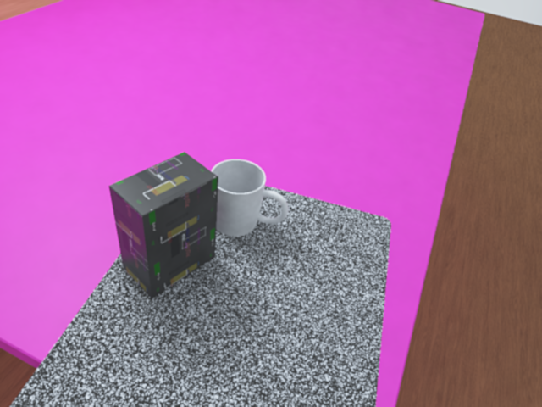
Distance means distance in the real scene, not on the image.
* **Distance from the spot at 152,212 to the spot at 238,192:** 23.6 cm
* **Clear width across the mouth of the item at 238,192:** 7.5 cm
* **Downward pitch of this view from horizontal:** 42°
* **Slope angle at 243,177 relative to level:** 89°
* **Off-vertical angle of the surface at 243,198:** 0°
